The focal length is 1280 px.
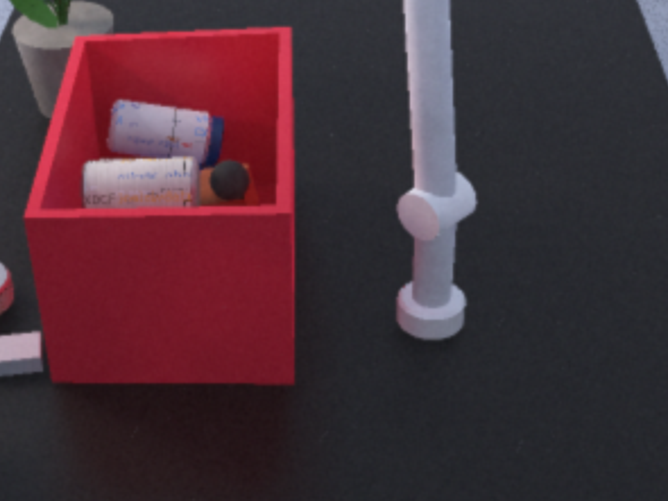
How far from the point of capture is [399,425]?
1325mm

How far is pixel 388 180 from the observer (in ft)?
5.487

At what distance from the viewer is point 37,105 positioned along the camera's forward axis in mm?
1833

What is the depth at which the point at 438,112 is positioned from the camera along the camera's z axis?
50.41 inches

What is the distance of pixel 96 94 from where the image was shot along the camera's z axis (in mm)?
1568

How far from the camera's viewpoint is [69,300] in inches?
51.01
